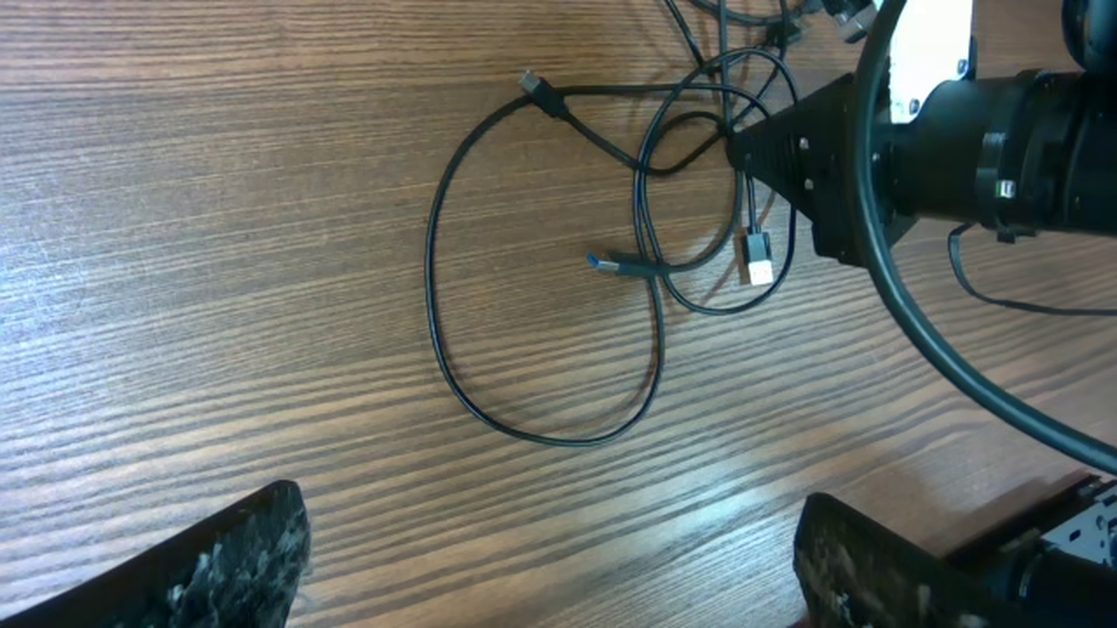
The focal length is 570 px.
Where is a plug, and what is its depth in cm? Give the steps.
Location: (758, 243)
Opposite edges: (755, 232), (761, 286)
Span in pixels = √((761 − 755)² + (286 − 232)²) = 54 px
True span ≈ 3.2 cm
Depth = focal length × true span ÷ span in pixels = 570 × 3.2 ÷ 54 = 33.8 cm
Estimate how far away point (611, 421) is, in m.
0.30
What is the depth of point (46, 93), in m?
0.21
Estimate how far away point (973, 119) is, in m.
0.21
